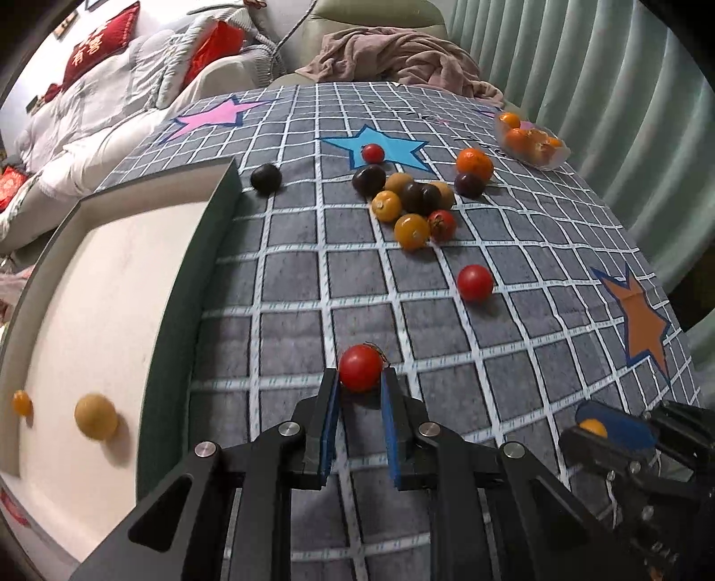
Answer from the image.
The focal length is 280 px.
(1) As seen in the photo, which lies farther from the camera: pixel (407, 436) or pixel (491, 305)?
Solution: pixel (491, 305)
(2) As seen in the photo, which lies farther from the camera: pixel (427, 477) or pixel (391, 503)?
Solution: pixel (391, 503)
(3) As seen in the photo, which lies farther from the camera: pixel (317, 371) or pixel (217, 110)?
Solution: pixel (217, 110)
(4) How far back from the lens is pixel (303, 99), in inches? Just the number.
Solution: 14.8
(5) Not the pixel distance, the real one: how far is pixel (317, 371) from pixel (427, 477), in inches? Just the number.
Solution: 3.1
